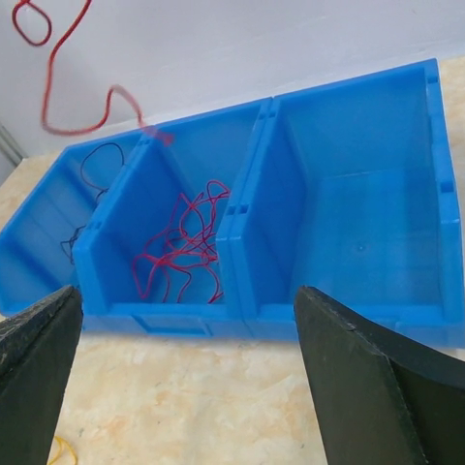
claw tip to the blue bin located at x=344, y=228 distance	31 cm
